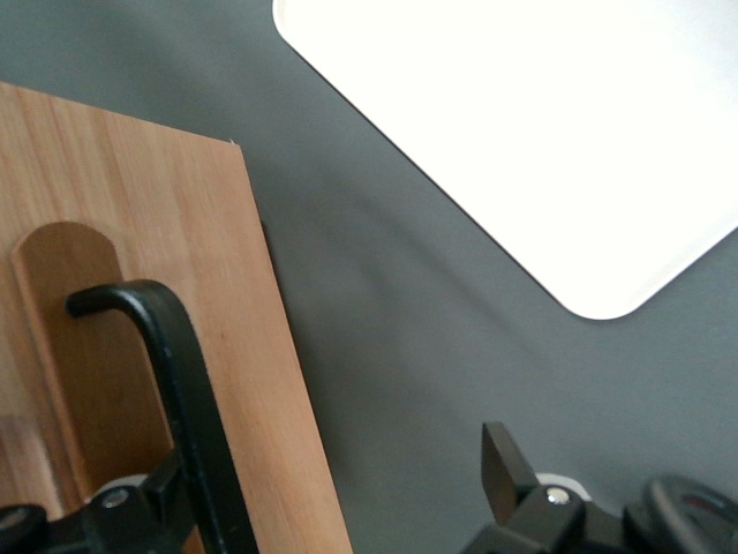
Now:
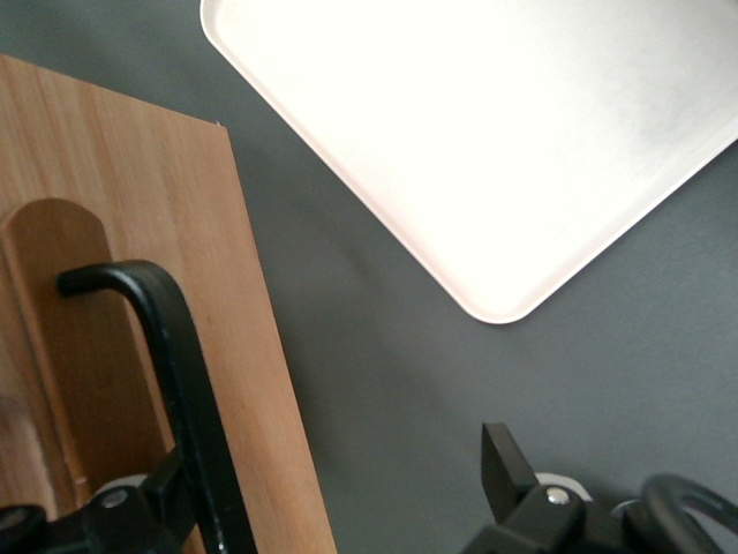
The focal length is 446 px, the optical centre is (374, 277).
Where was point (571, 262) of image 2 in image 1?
[690, 249]
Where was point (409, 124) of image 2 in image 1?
[501, 108]
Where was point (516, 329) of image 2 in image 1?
[623, 323]
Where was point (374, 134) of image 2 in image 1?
[461, 121]
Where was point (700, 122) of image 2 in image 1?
out of view
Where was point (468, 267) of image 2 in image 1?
[569, 259]
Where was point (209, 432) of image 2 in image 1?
on the gripper
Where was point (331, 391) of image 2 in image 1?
[415, 397]
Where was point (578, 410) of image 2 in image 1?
[700, 414]
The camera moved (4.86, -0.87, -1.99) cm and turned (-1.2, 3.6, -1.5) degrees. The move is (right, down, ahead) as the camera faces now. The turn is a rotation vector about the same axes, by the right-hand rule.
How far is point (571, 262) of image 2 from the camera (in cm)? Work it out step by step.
Match in image 1: (690, 249)
Lens distortion: small
Corrected for the turn = (690, 249) rotated by (1.2, -3.6, 1.5) degrees = (651, 249)
Parallax in x = 651 - 571 = 80 px
Pixels from centre = 651 - 374 = 277 px
Depth = (focal length * move right - pixels from centre * move ahead) / parallax = (446 * 4.86 - 277 * (-1.99)) / 80 = (2167.56 - (-551.23)) / 80 = 2718.79 / 80 = 34.0 cm
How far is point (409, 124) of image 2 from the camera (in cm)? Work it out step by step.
Match in image 1: (501, 108)
Lens distortion: small
Corrected for the turn = (501, 108) rotated by (1.2, -3.6, 1.5) degrees = (477, 103)
Parallax in x = 477 - 409 = 68 px
Pixels from centre = 477 - 374 = 103 px
Depth = (focal length * move right - pixels from centre * move ahead) / parallax = (446 * 4.86 - 103 * (-1.99)) / 68 = (2167.56 - (-204.97)) / 68 = 2372.53 / 68 = 34.9 cm
